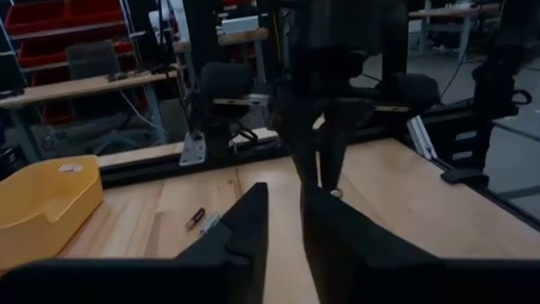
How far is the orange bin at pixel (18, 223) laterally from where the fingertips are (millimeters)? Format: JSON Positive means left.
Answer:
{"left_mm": 304}
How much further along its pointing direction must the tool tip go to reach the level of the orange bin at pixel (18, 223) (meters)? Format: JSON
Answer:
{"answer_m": 0.215}
